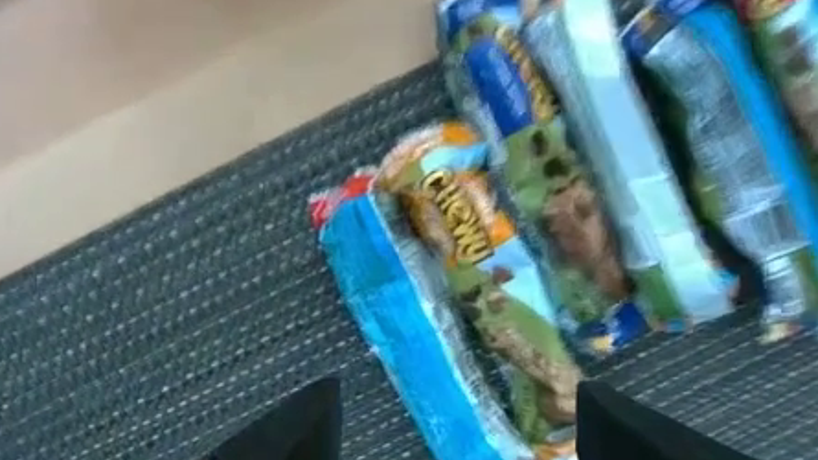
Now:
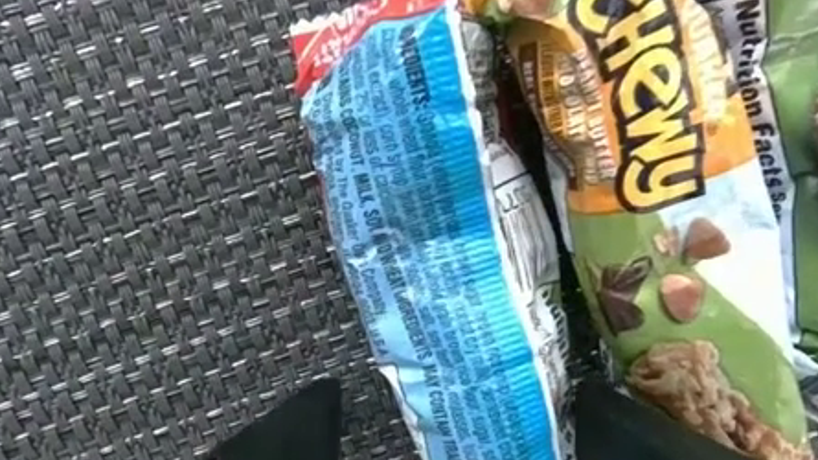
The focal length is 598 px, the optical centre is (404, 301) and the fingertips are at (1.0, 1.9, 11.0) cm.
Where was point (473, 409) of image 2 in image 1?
[413, 358]
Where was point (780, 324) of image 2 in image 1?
[544, 308]
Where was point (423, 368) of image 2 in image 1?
[389, 345]
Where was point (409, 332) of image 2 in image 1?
[380, 327]
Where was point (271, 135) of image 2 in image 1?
[305, 252]
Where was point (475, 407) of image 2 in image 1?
[413, 357]
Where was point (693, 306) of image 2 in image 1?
[502, 305]
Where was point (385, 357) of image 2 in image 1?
[370, 342]
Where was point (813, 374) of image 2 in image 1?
[574, 328]
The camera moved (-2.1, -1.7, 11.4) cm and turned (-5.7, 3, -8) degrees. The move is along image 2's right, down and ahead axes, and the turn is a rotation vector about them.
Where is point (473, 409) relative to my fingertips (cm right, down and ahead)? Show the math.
In image 1: (413, 358)
Lens distortion: small
With the camera's turn undone = (413, 358) rotated by (5.7, -3, 8) degrees = (378, 297)
Disparity in y = 297 - 409 = -112 px
Pixels from centre = 297 - 301 = -4 px
Depth = (focal length · move down - pixels from centre · move ahead) / disparity = (598 · (-1.7) - (-4) · 11.4) / (-112) = (-1016.6 - (-45.6)) / (-112) = -971 / (-112) = 8.7 cm
Right of the camera = (x - centre x) · depth / focal length = (473 - 404) · 8.7 / 598 = 1.0 cm
Down from the camera = (y - centre y) · depth / focal length = (409 - 301) · 8.7 / 598 = 1.6 cm
From the fingertips = (right, down, depth) - fingertips = (1.0, 1.6, 8.7) - (1.0, 1.9, 11.0) = (0.0, -0.3, -2.3) cm
Between the fingers? maybe
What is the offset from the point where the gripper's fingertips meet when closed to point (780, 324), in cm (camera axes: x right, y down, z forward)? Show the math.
In image 1: (544, 308)
Lens distortion: small
With the camera's turn undone = (544, 308) rotated by (5.7, -3, 8) degrees = (514, 266)
Disparity in x = 514 - 780 = -266 px
Pixels from centre = 514 - 404 = 110 px
Depth = (focal length · move right - pixels from centre · move ahead) / disparity = (598 · (-2.1) - 110 · 11.4) / (-266) = (-1255.8 - 1254) / (-266) = -2509.8 / (-266) = 9.4 cm
Right of the camera = (x - centre x) · depth / focal length = (780 - 404) · 9.4 / 598 = 5.9 cm
Down from the camera = (y - centre y) · depth / focal length = (324 - 301) · 9.4 / 598 = 0.4 cm
From the fingertips = (right, down, depth) - fingertips = (5.9, 0.4, 9.4) - (1.0, 1.9, 11.0) = (4.9, -1.5, -1.6) cm
Between the fingers? no
